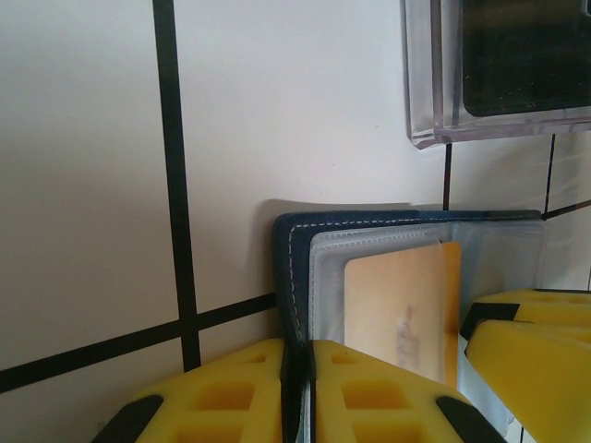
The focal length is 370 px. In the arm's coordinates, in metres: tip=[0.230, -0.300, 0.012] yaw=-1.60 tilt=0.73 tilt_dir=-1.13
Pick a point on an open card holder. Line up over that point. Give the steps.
Open card holder: at (288, 268)
Where the gripper would land: (299, 356)
Offset right in the picture: about -0.004 m
Offset up in the picture: about 0.025 m
Picture right, in the arm's axes = (cos(yaw), sin(yaw)) = (cos(-1.60), sin(-1.60)) = (-0.029, -1.000)
Picture up, in the arm's axes = (-sin(yaw), cos(yaw)) = (1.000, -0.029)
Move = offset right * picture right + offset up * picture up = -0.004 * (-0.029, -1.000) + 0.025 * (1.000, -0.029) = (0.025, 0.003) m
Goal = tip + move = (0.230, -0.300) + (0.025, 0.003) = (0.255, -0.297) m
Length of the move = sqrt(0.025^2 + 0.003^2) = 0.025 m
Lined up before the move (within 0.02 m)? 0.025 >= 0.02, so no
